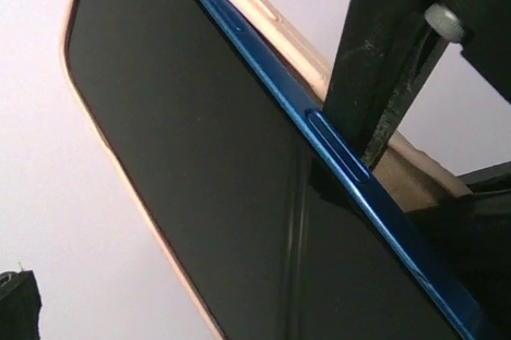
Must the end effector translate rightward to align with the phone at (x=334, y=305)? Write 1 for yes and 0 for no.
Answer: 1
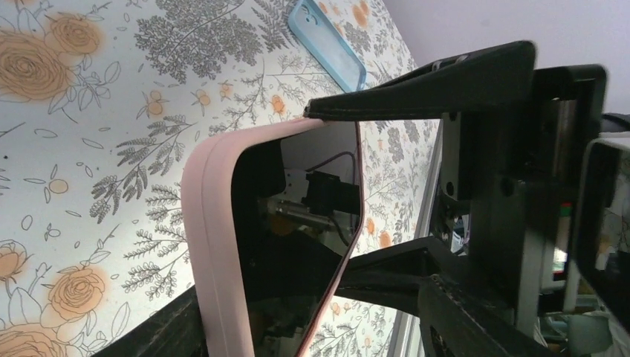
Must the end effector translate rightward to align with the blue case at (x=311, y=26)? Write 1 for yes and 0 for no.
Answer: 0
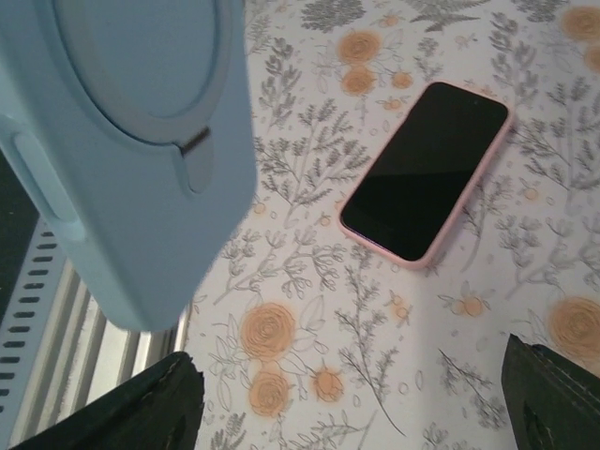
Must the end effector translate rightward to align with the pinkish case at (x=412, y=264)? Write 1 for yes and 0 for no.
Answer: 1
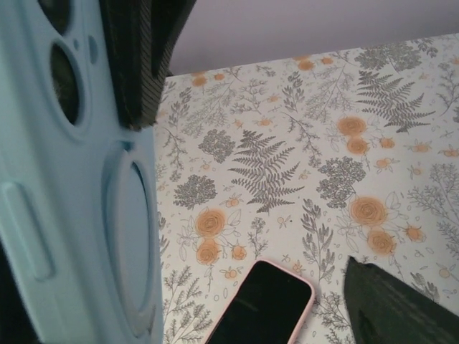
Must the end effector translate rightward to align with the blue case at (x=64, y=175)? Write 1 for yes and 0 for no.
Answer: 0
